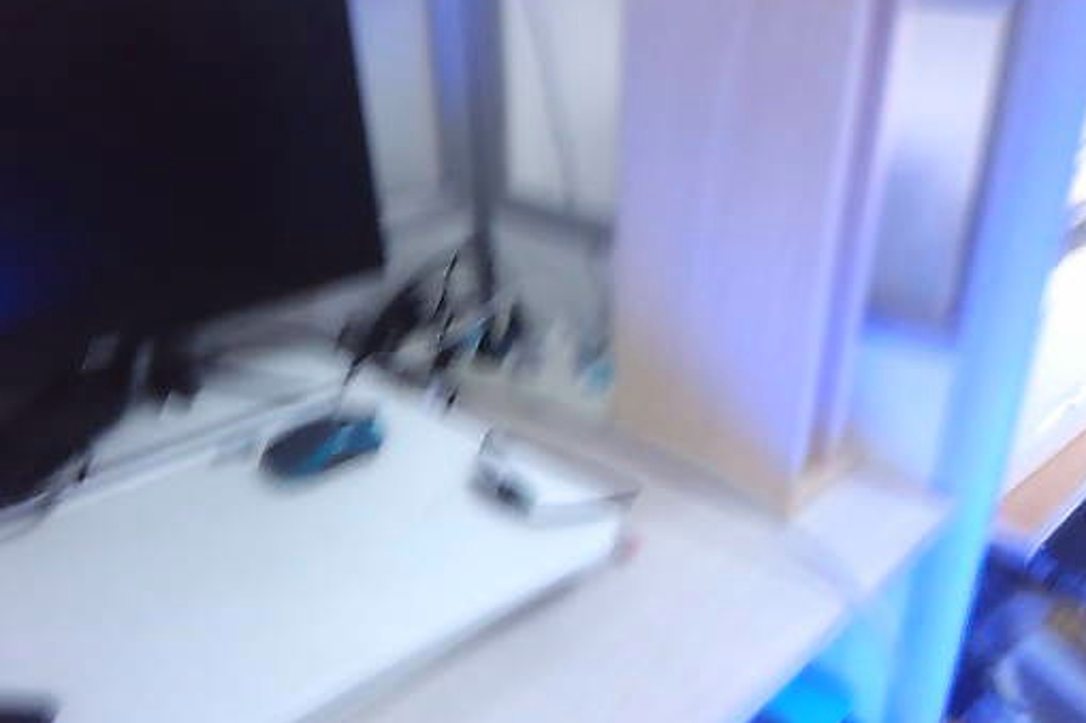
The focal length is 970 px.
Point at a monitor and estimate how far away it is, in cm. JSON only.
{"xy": [116, 137], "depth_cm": 70.9}
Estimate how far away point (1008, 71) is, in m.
0.668
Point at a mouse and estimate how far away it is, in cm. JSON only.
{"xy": [336, 440], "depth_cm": 76.7}
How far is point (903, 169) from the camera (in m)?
0.760
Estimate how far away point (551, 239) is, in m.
1.077
